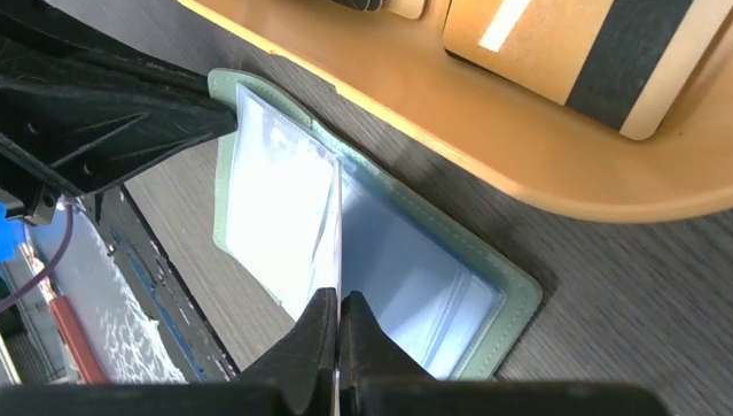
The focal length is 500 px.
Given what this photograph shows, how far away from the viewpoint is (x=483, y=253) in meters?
0.145

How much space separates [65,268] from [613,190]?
753 mm

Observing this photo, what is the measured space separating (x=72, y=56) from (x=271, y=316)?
0.151 meters

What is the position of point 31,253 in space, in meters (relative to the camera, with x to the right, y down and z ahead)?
(-0.592, 0.080, 0.844)

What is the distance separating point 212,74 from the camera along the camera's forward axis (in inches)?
8.32

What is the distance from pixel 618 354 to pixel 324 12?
124 mm

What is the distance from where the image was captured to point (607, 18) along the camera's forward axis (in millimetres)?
98

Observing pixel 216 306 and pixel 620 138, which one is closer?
pixel 620 138

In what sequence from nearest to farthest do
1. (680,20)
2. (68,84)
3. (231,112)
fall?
(680,20) → (68,84) → (231,112)

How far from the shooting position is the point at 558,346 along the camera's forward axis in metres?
0.139

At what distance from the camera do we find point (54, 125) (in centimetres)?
19.6

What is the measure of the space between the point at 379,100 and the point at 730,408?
0.341 ft

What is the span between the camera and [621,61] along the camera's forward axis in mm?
98

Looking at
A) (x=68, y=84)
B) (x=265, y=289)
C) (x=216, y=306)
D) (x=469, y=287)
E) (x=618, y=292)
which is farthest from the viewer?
(x=216, y=306)

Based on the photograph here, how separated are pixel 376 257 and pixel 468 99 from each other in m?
0.081

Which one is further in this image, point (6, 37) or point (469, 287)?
point (6, 37)

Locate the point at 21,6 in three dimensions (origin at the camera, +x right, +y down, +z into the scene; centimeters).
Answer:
(-12.8, -7.4, 18.2)

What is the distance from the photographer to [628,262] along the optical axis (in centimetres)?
11.9

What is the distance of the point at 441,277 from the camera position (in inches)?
6.23

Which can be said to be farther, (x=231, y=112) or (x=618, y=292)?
(x=231, y=112)

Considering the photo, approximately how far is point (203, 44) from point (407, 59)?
0.142m

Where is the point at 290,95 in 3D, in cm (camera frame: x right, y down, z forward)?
(-2.9, -4.3, 19.4)

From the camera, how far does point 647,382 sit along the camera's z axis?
123 millimetres
